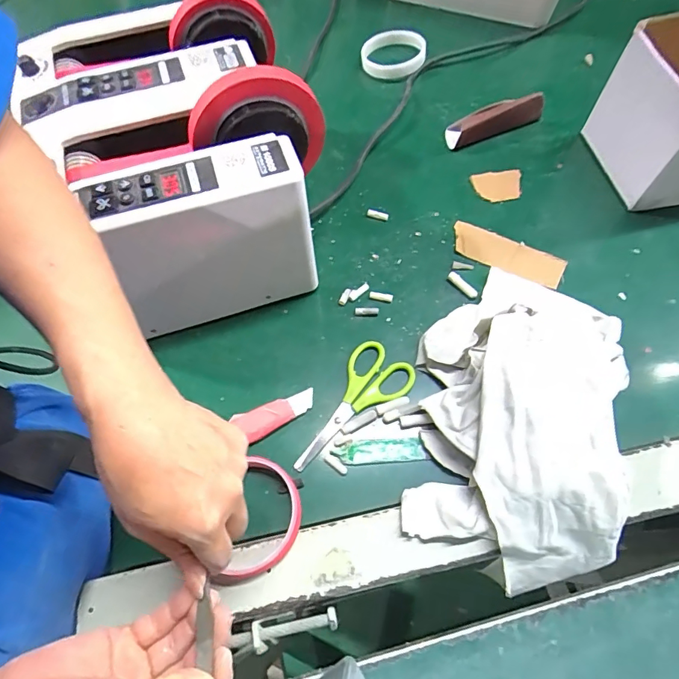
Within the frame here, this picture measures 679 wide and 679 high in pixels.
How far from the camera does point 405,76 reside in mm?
589

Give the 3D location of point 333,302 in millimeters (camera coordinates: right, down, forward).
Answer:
(-6, -37, 451)

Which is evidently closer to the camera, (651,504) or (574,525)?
(574,525)

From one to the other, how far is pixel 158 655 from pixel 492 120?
583 millimetres

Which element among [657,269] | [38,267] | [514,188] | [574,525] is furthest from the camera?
[514,188]

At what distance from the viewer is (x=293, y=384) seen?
407 millimetres

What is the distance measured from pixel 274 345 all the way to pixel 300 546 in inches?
6.87

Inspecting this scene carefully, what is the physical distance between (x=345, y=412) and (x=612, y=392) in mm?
210

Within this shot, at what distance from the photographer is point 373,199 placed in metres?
0.504

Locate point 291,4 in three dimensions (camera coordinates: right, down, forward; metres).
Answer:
(-0.072, -0.501, 0.683)

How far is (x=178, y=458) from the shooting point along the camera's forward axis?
0.224 meters

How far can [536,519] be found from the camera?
1.055 feet

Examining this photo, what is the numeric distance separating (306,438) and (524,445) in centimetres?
17.3

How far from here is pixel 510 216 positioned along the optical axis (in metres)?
0.491

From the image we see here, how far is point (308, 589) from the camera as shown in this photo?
32.9 centimetres

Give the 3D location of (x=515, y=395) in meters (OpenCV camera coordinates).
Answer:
(0.132, 0.042, 0.343)

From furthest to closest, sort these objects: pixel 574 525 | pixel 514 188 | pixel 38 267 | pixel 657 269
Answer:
pixel 514 188 → pixel 657 269 → pixel 574 525 → pixel 38 267

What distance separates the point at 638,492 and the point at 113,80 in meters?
0.537

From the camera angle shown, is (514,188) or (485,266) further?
(514,188)

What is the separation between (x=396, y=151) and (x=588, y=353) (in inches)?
12.97

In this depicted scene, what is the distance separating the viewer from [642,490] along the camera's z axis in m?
0.353

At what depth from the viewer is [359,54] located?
0.621m

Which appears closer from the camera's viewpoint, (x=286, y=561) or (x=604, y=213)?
(x=286, y=561)
